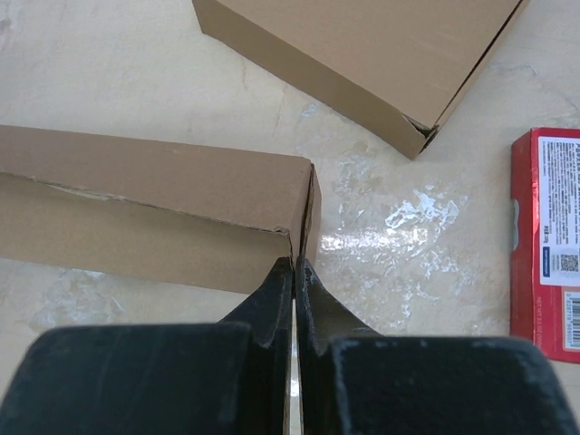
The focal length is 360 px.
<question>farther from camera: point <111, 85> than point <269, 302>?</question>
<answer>Yep.</answer>
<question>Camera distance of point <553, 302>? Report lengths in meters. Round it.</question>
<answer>0.27 m.</answer>
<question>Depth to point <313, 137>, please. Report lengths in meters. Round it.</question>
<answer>0.35 m.</answer>
